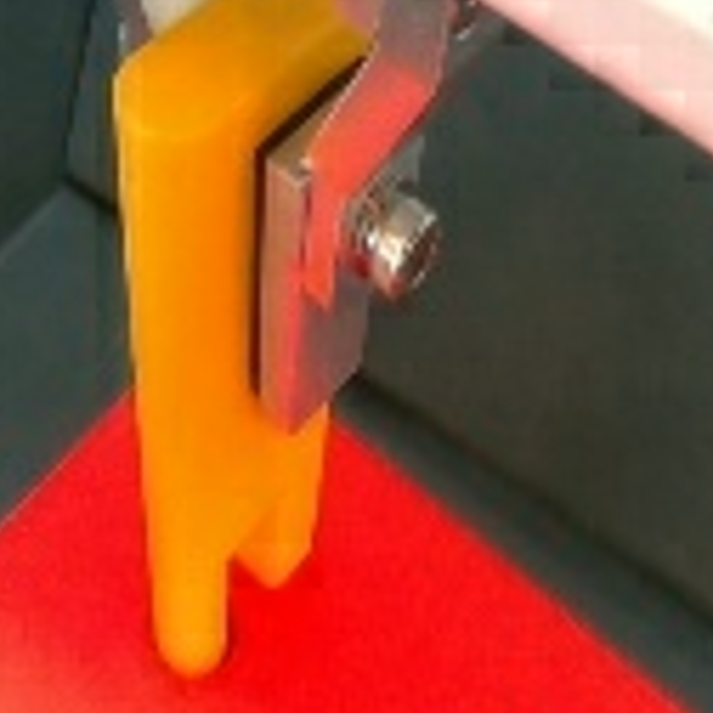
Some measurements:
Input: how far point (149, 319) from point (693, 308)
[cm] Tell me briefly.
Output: Approximately 17.7 cm.
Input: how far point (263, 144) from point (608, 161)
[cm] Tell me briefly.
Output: Approximately 16.6 cm.
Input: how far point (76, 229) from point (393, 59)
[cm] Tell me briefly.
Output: Approximately 22.9 cm.
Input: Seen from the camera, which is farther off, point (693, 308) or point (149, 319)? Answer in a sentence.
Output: Point (693, 308) lies farther out.
